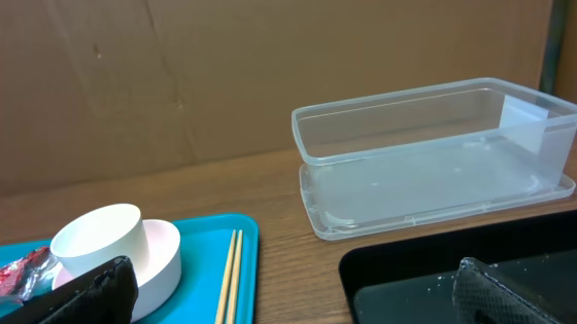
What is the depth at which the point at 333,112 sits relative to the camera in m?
0.504

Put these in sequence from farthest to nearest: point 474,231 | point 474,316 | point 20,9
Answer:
point 20,9
point 474,231
point 474,316

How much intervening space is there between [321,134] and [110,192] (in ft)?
1.283

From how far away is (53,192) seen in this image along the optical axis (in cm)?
64.1

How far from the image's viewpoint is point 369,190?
0.378 meters

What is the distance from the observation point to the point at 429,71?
59.7 centimetres

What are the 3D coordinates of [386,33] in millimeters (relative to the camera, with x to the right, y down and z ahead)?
(168, -220, 561)

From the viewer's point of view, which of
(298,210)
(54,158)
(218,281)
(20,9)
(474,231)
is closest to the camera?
(474,231)

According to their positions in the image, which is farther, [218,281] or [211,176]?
[211,176]

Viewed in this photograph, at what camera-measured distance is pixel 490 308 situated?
0.078 meters

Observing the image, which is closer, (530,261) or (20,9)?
(530,261)

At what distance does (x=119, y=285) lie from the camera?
88mm

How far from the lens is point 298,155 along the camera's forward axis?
617mm

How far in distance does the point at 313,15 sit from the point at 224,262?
0.405 m

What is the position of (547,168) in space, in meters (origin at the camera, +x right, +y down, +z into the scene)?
(0.308, 0.007, 0.389)

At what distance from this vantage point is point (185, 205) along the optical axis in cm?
52.2

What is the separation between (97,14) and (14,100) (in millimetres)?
220

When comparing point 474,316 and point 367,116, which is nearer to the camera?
point 474,316

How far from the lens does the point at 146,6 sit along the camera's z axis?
1.703 ft

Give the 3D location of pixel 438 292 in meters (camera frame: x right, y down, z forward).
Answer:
(0.137, 0.119, 0.303)

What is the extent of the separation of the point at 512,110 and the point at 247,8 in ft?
1.399

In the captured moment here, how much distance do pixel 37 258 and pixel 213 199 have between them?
0.226 meters

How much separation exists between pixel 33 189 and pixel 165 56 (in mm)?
391
